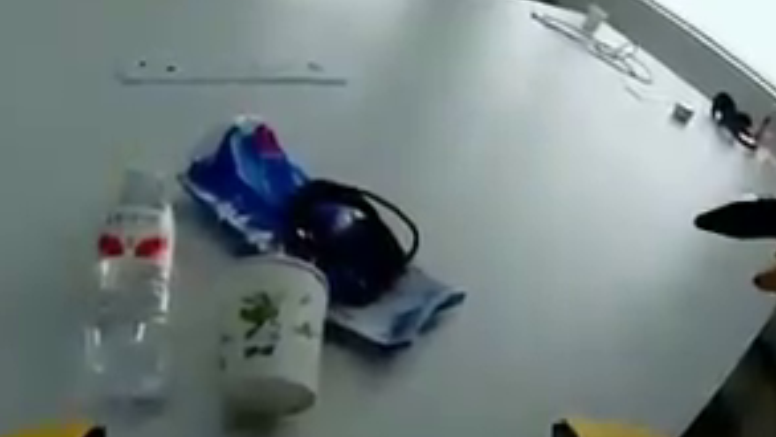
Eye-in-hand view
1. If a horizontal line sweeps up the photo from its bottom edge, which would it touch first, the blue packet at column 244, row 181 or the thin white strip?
The blue packet
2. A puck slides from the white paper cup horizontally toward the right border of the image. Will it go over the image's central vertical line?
Yes
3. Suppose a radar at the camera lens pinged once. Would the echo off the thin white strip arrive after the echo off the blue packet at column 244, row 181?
Yes
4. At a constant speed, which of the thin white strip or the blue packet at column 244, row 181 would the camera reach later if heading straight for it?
The thin white strip
